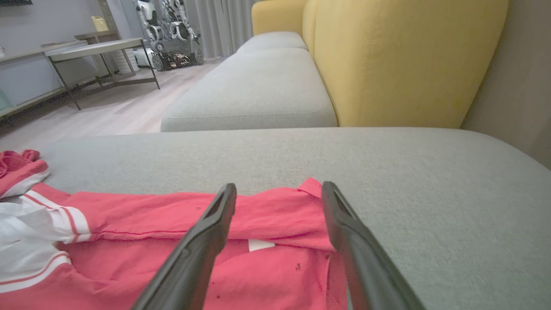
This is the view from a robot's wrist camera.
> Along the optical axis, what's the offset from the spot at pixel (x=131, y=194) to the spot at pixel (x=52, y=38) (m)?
around 1.83 meters
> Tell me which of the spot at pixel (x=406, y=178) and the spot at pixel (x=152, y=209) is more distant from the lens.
the spot at pixel (x=406, y=178)
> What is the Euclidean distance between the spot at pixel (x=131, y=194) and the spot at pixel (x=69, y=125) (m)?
around 1.93 meters
